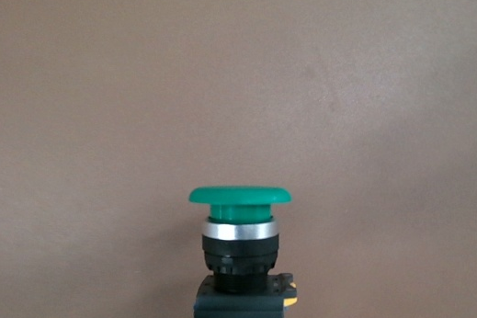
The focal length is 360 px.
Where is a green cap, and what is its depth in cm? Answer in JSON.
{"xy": [236, 205], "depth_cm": 12.7}
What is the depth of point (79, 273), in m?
0.294
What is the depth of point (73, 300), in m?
0.297
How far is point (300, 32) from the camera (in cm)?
27.0
